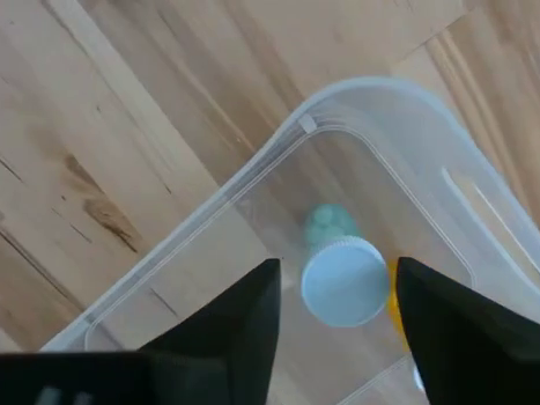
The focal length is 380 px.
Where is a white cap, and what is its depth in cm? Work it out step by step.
Pixel: (345, 285)
Edge pixels: (302, 281), (389, 281)
Size in pixels = 389 - 302 = 87 px
True size ≈ 2.5 cm
Depth = focal length * true size / size in pixels = 380 * 2.5 / 87 = 10.9 cm
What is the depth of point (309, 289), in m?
0.107
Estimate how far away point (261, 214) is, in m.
0.171
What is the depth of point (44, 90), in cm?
15.6
